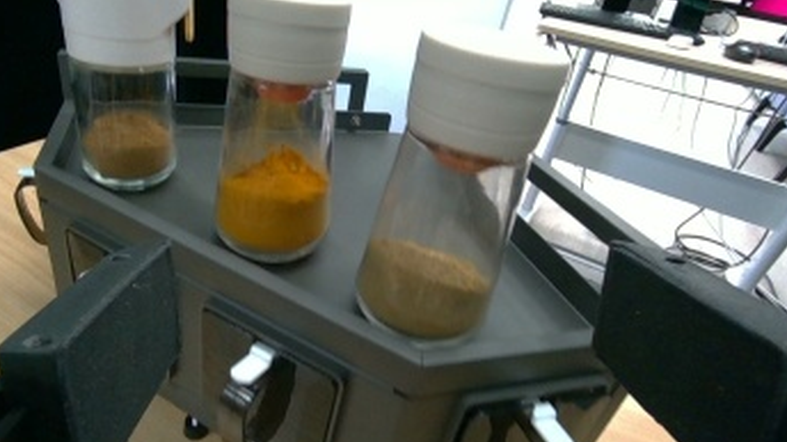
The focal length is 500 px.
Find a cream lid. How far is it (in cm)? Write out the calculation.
Pixel: (490, 74)
Edges: (412, 77), (551, 105)
Span in the image = sqrt((551 - 412)**2 + (105 - 77)**2) = 142 px
True span ~ 5.1 cm
Distance from the camera = focal length * true span / span in the image = 500 * 5.1 / 142 = 18.0 cm
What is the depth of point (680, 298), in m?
0.078
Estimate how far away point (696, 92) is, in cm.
283.3
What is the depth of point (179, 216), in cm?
30.5
